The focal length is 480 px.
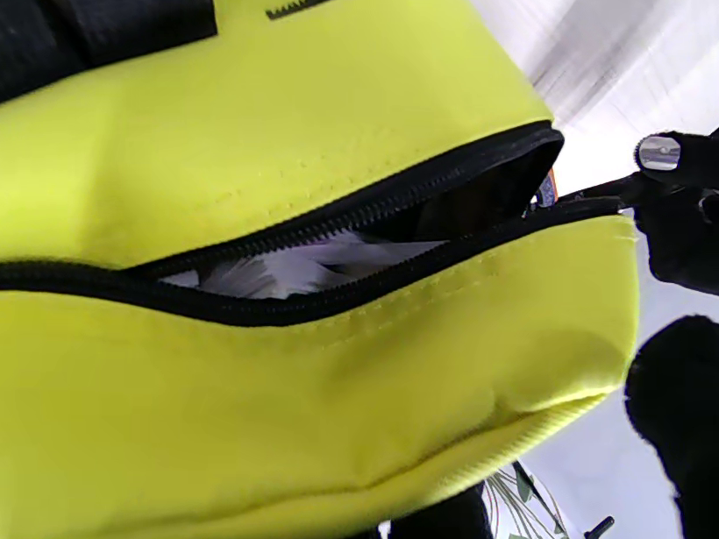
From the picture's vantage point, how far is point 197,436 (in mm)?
70

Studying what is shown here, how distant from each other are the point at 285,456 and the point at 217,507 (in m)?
0.012

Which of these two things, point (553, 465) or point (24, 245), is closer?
point (24, 245)

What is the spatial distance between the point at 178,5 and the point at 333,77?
0.110 ft

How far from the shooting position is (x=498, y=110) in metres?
0.120

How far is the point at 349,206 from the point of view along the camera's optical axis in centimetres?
10.2

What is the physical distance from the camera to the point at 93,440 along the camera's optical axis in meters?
0.066

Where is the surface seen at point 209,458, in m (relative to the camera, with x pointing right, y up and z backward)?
(-0.022, -0.028, -0.069)

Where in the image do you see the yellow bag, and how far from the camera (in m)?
(183, 404), 0.072 m

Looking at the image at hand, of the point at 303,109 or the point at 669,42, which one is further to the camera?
the point at 669,42

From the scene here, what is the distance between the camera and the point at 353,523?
0.226ft

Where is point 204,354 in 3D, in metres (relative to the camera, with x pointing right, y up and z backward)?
(-0.025, -0.014, -0.076)

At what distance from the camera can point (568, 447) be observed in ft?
3.031

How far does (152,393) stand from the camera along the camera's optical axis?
0.071 m

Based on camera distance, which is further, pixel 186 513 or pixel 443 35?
pixel 443 35

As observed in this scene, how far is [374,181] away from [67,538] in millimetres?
81

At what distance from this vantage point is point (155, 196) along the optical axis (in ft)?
0.302

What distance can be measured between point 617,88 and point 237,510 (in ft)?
1.153
